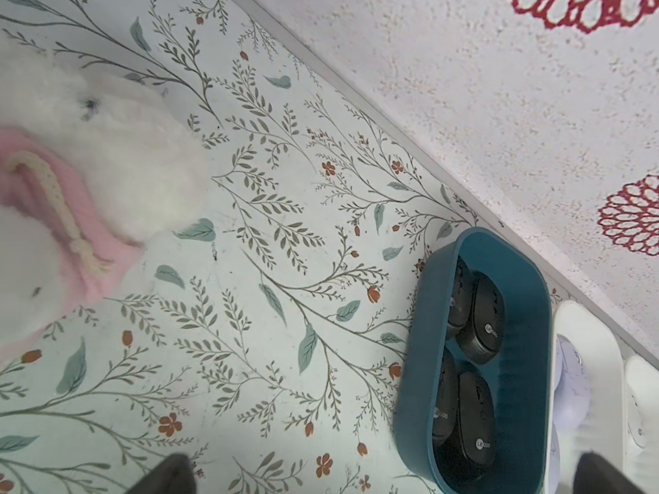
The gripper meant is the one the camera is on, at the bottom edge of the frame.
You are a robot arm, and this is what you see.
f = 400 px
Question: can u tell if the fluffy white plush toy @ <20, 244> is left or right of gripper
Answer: Left, judging by the image.

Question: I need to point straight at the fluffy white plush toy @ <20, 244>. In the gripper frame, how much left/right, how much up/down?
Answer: Move 12.7 centimetres left and 2.7 centimetres up.

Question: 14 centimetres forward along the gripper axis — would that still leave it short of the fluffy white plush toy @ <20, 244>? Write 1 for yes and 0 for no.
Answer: 0

